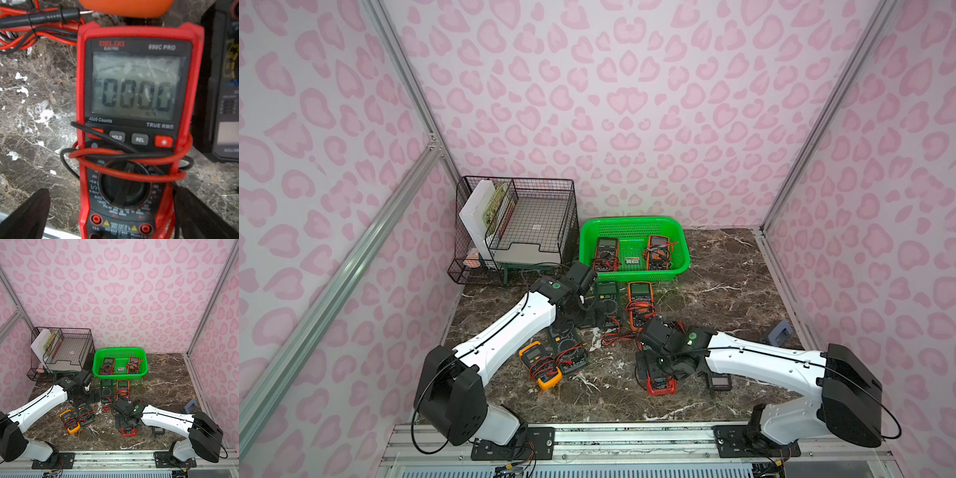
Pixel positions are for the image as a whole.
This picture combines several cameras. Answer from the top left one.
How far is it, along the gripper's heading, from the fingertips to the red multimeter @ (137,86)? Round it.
Roughly 0.02 meters.
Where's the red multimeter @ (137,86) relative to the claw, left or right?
Going by the photo, right.
